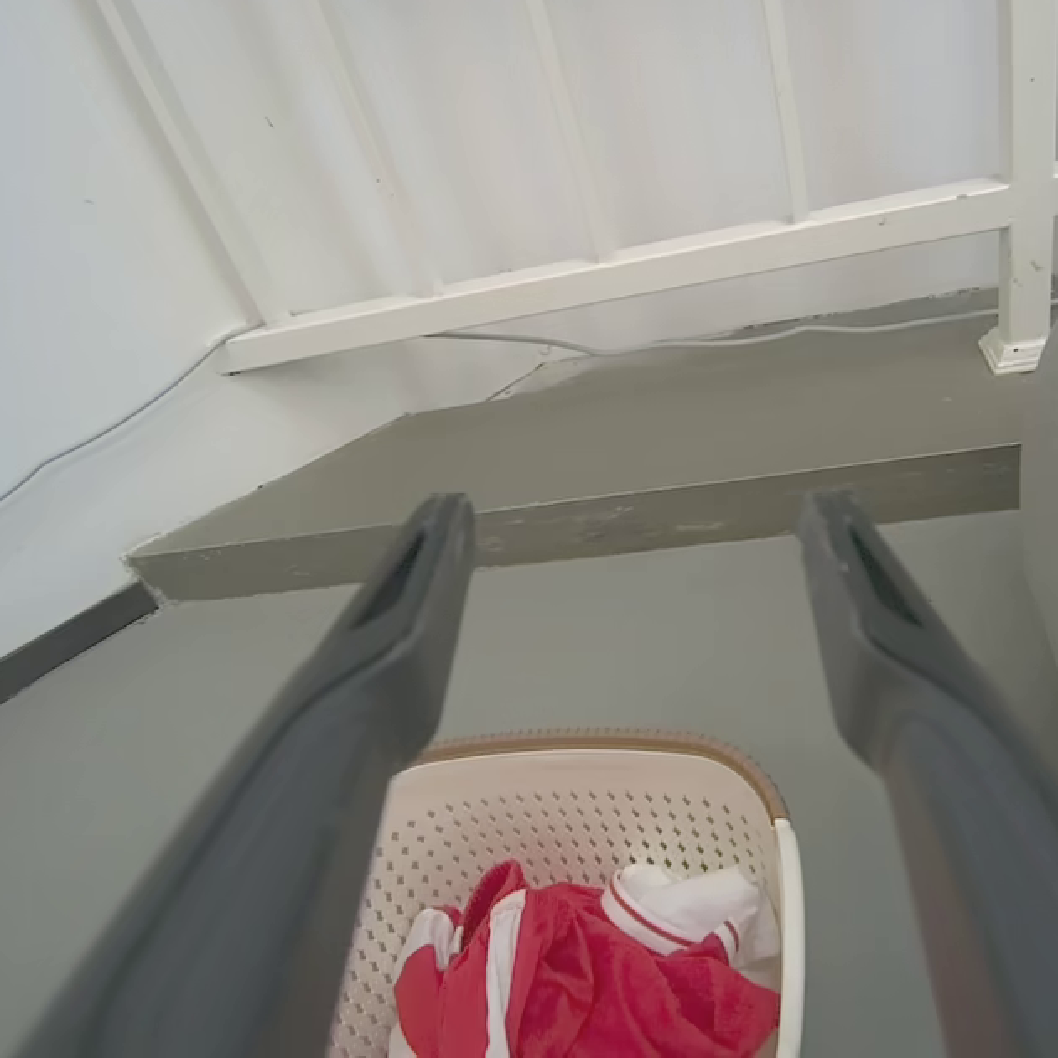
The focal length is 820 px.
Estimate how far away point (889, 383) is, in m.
0.842
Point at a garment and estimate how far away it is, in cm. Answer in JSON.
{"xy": [565, 971], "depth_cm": 43.2}
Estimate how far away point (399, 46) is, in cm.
93.1
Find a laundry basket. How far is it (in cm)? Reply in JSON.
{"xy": [580, 803], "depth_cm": 50.6}
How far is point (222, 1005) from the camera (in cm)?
5.5
